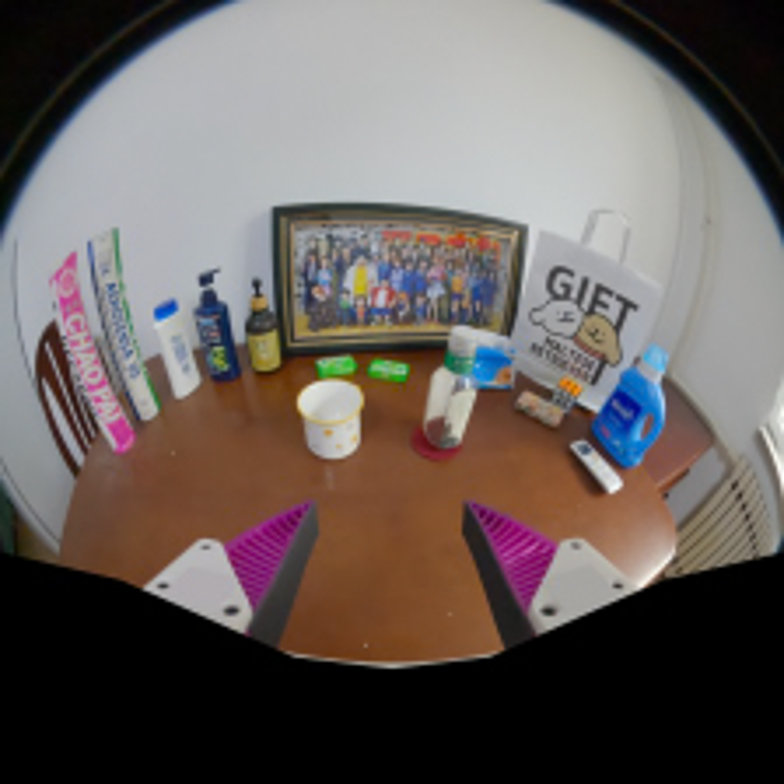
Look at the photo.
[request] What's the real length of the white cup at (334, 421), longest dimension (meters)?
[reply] 0.125 m
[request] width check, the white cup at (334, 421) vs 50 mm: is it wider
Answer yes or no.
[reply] Yes
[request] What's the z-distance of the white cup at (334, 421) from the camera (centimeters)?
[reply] 40.5 cm
